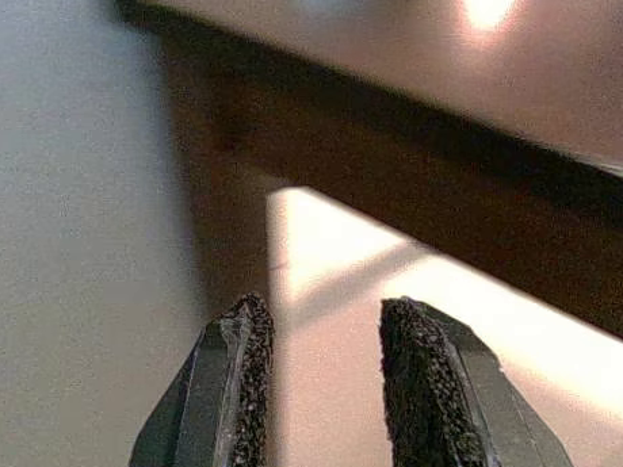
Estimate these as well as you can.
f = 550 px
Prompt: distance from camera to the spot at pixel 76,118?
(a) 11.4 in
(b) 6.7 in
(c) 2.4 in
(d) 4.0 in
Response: (a)

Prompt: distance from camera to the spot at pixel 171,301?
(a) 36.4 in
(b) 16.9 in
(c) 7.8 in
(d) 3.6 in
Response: (b)

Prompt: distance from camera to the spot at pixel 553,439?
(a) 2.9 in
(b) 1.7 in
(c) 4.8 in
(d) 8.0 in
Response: (a)

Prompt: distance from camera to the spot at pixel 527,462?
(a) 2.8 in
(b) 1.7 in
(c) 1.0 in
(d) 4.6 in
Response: (a)

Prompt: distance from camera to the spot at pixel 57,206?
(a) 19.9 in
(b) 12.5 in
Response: (b)

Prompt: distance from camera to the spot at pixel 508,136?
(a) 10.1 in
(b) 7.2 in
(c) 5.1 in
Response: (b)

